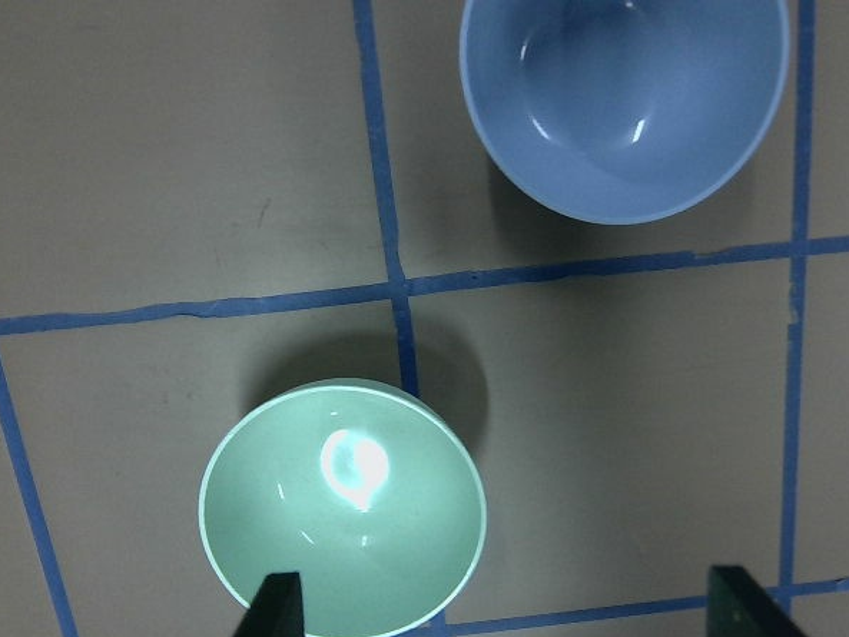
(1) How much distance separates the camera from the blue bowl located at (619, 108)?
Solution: It's roughly 35.8cm from the lens.
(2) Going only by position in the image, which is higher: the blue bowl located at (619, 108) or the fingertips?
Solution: The blue bowl located at (619, 108) is higher in the image.
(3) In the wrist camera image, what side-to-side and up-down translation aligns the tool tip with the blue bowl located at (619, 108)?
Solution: I'd say 7.8cm right and 16.2cm up.
